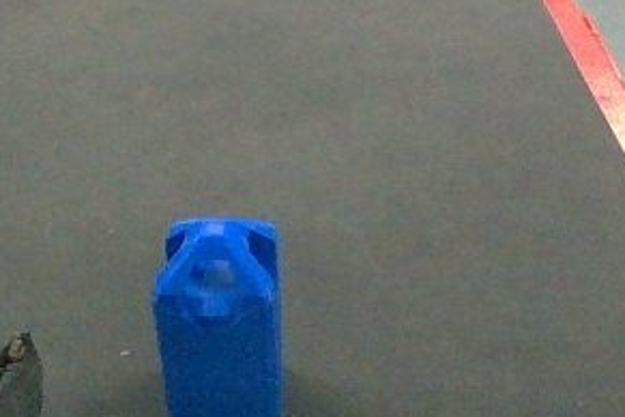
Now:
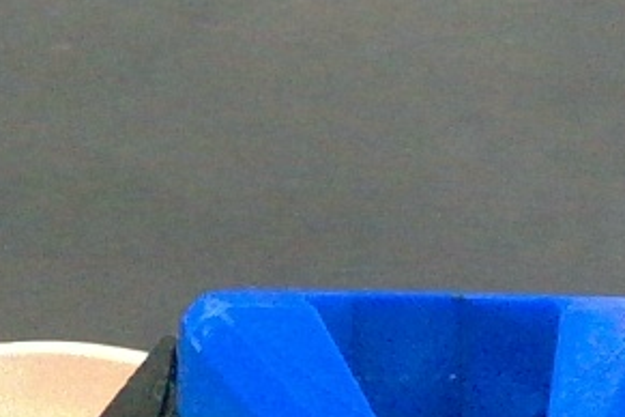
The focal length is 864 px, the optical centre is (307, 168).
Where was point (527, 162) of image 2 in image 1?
[156, 116]
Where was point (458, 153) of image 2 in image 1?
[106, 114]
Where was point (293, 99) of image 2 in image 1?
out of view
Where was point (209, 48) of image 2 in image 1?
out of view
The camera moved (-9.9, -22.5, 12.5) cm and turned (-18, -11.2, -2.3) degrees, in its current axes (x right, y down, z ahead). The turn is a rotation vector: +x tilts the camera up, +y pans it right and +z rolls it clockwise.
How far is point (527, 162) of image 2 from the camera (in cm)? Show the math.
In image 1: (156, 116)
Lens distortion: small
Without the rotation = (156, 116) rotated by (18, 11.2, 2.3) degrees = (331, -172)
Disparity in y = -172 - 162 = -334 px
Pixels from centre = -172 - 168 = -340 px
Depth = (focal length · move down - pixels from centre · move ahead) / disparity = (864 · (-22.5) - (-340) · 12.5) / (-334) = (-19440 - (-4250)) / (-334) = -15190 / (-334) = 45.5 cm
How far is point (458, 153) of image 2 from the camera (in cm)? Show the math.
In image 1: (106, 114)
Lens distortion: small
Without the rotation = (106, 114) rotated by (18, 11.2, 2.3) degrees = (280, -174)
Disparity in y = -174 - 153 = -327 px
Pixels from centre = -174 - 168 = -342 px
Depth = (focal length · move down - pixels from centre · move ahead) / disparity = (864 · (-22.5) - (-342) · 12.5) / (-327) = (-19440 - (-4275)) / (-327) = -15165 / (-327) = 46.4 cm
